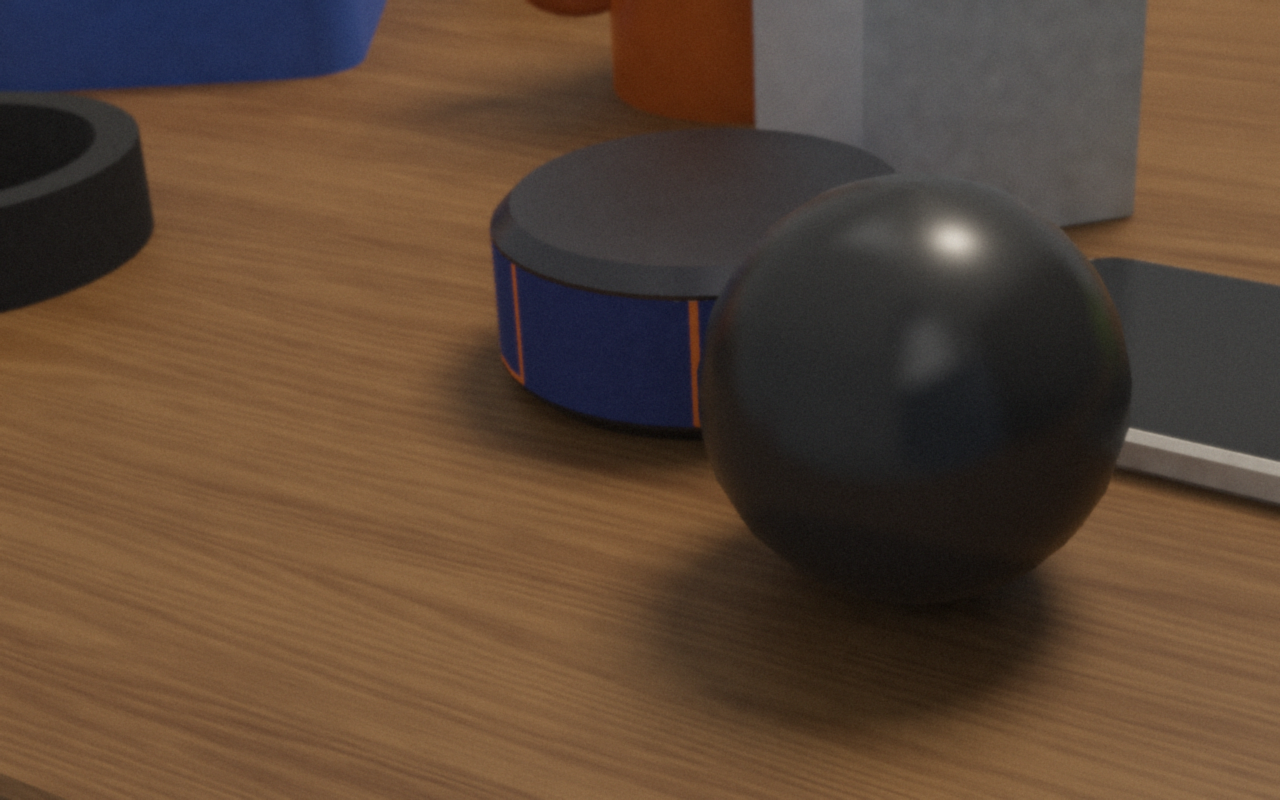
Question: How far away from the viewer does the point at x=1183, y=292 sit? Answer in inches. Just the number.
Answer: 15.9

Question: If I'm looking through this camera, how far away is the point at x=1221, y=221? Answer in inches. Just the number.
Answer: 18.1

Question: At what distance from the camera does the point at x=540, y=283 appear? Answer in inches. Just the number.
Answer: 14.5

